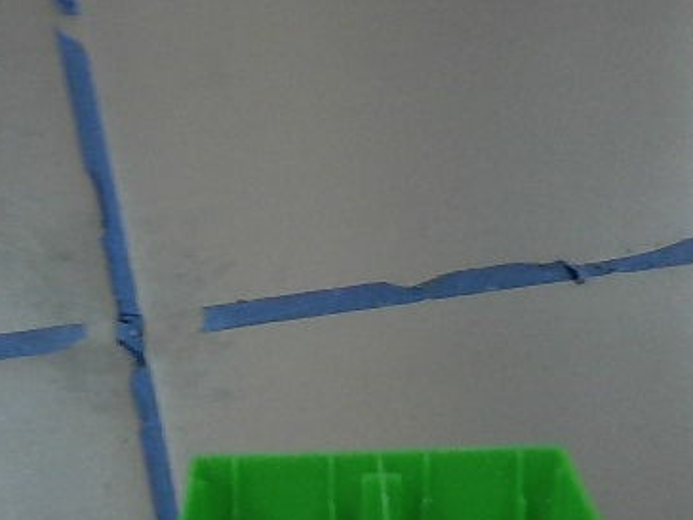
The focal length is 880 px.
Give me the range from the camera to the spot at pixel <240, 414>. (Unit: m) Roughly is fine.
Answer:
Roughly 0.35m.
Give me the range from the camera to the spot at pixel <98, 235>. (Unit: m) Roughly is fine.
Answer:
Roughly 0.33m.
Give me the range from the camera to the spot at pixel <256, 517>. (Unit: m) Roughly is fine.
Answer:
Roughly 0.14m.
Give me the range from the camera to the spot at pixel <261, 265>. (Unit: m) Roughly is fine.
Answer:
Roughly 0.34m.
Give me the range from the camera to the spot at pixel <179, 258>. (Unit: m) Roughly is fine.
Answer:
Roughly 0.34m.
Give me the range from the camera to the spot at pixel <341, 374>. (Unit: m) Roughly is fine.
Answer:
Roughly 0.35m.
